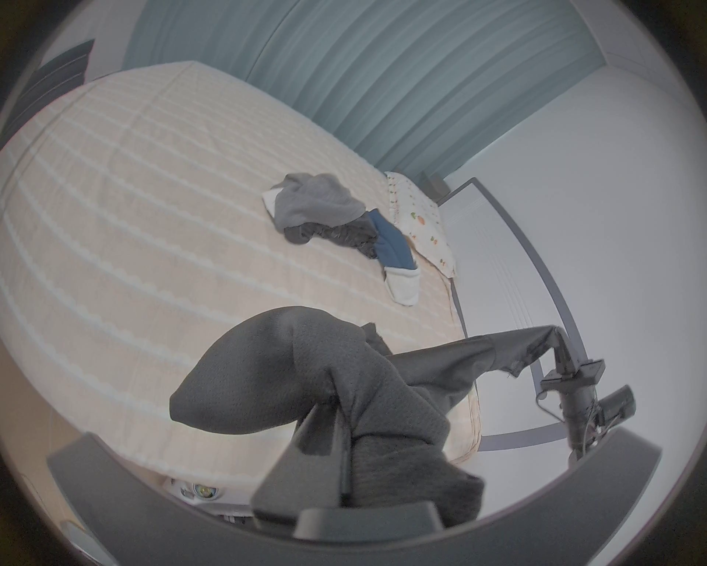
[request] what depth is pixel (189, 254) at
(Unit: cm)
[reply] 25 cm
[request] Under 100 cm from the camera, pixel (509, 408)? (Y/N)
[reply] Y
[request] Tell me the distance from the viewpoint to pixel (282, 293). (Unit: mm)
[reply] 340 mm
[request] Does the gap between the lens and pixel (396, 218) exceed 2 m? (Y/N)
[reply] N
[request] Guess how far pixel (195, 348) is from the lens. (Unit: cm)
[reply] 21 cm
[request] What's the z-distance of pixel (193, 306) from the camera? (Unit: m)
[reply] 0.23 m
